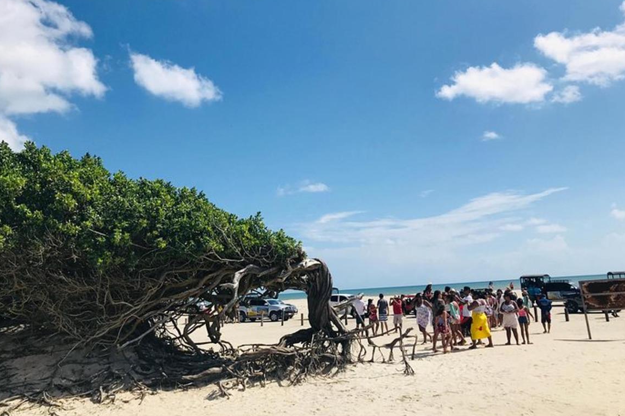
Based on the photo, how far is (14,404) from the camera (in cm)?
866

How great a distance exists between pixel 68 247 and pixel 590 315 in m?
23.3

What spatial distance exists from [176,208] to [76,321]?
3364 mm

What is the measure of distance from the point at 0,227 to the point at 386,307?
12.7m

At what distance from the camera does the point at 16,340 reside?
10.8m

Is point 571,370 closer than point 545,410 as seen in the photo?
No

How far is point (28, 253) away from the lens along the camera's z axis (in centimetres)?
833

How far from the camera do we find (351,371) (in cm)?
1069

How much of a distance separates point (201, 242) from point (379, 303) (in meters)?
10.00

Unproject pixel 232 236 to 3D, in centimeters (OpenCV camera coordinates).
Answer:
(-172, 62, 986)

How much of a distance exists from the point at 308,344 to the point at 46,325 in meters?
6.04

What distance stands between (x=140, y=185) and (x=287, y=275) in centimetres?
386

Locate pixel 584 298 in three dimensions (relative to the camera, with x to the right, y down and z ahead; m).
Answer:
(8.92, 2.98, 15.13)

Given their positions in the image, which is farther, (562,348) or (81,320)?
(562,348)

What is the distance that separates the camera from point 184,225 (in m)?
9.01

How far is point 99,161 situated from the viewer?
426 inches

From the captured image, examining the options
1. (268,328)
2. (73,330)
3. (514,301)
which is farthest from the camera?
(268,328)

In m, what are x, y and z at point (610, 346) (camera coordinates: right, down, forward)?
(8.23, 3.83, 12.72)

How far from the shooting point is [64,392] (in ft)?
30.2

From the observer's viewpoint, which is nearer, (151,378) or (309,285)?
(151,378)

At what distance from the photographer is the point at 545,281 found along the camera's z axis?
3226 centimetres

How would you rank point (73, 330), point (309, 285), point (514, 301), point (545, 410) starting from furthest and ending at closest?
point (514, 301) → point (309, 285) → point (73, 330) → point (545, 410)

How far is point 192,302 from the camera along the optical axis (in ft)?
33.9
